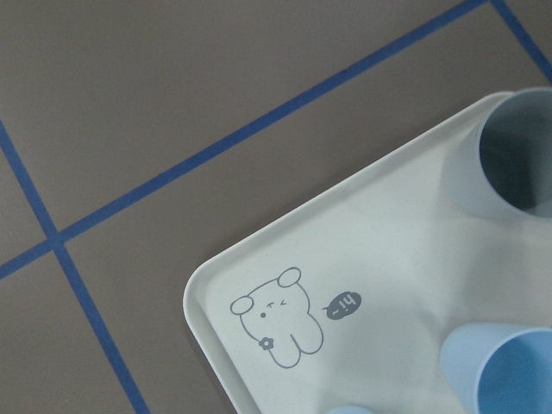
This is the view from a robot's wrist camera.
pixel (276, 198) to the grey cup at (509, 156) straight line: 0.176 meters
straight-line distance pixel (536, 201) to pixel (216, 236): 0.236 meters
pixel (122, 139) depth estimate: 0.320 meters
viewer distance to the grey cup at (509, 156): 0.298 meters
